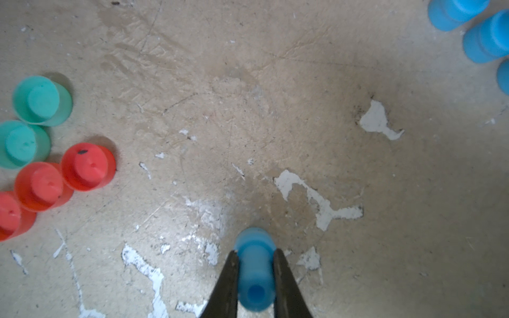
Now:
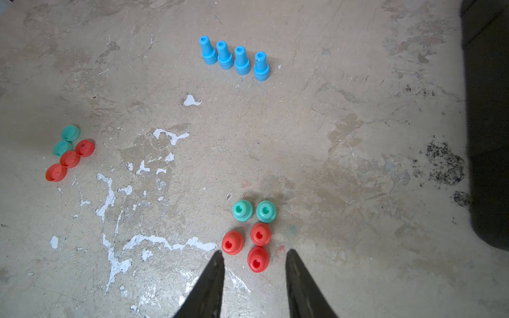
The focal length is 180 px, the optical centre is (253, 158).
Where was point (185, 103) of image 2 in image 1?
[364, 124]
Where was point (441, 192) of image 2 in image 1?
out of view
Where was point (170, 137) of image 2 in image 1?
[316, 207]
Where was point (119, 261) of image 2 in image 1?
out of view
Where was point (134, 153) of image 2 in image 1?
[223, 218]
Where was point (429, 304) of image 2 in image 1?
out of view
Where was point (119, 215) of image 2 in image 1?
out of view
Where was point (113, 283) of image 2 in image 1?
out of view
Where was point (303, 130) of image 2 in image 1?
out of view
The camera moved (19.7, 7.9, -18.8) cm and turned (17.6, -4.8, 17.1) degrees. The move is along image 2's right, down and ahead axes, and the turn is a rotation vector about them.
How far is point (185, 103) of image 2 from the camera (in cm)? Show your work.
Same point in image 1: (364, 124)
Lens distortion: small
Without the rotation = (364, 124) rotated by (-17.6, 4.8, -17.1) degrees = (374, 145)
Disparity in x = 374 - 185 = 189 px
Pixels from centre = 374 - 253 = 121 px
Depth = (focal length · move right - pixels from centre · move ahead) / disparity = (180 · 19.7 - 121 · (-18.8)) / 189 = (3546 - (-2274.8)) / 189 = 5820.8 / 189 = 30.8 cm
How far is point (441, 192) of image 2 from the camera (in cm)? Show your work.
Same point in image 1: out of view, so can't triangulate
Depth ≈ 23.2 cm
